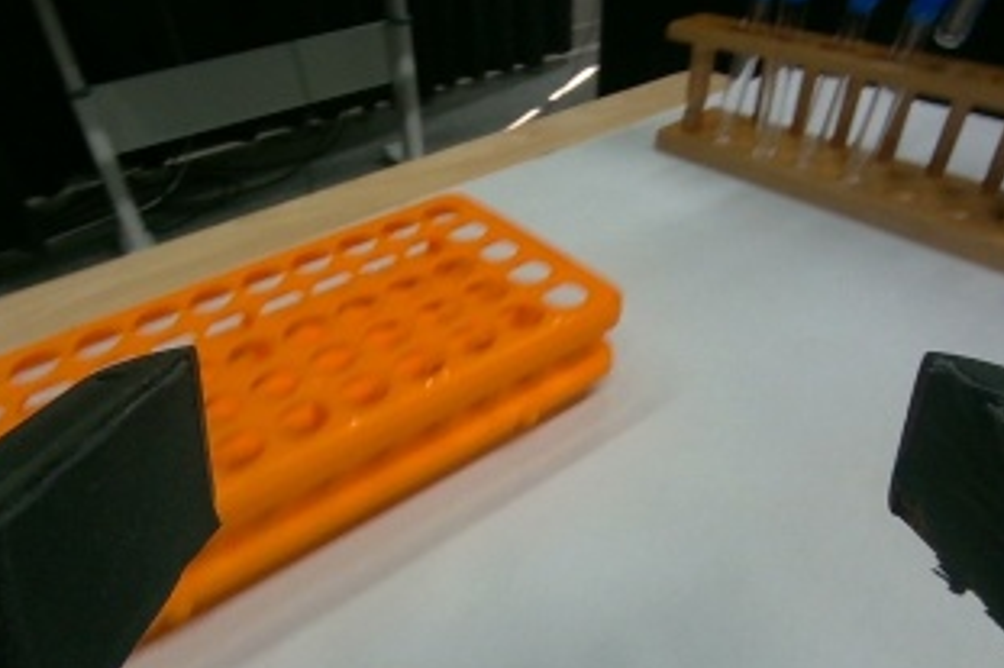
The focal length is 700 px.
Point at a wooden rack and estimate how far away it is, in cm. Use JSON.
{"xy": [999, 227], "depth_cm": 36.6}
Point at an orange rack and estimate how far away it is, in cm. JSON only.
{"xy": [395, 340], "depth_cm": 26.2}
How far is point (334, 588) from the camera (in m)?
0.23
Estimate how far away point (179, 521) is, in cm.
8.1
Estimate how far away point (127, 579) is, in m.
0.07
